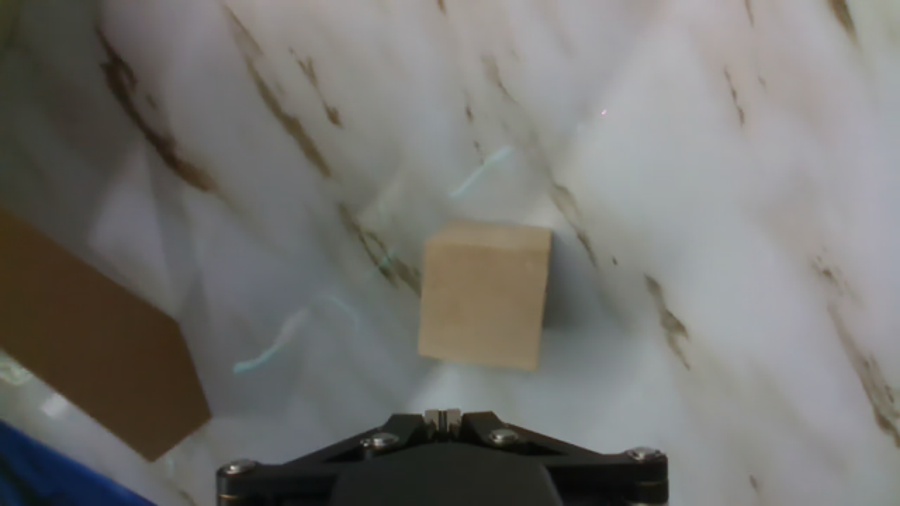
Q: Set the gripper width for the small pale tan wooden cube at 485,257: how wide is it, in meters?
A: 0.057 meters wide.
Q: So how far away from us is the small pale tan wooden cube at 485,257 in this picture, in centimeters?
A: Estimated at 29.6 centimeters.
